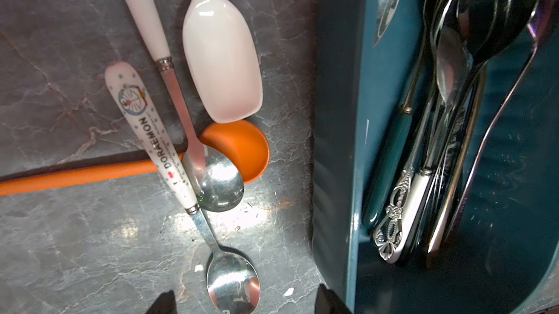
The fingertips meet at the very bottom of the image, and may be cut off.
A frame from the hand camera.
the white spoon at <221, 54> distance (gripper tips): 11.5cm
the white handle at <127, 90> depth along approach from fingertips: 6.0cm
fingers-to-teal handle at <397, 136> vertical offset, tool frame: 2.1cm up
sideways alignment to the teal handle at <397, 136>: 10.7cm right
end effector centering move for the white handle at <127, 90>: 5.7cm left, 6.1cm up
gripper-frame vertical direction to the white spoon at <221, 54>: up
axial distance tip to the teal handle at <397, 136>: 10.7cm
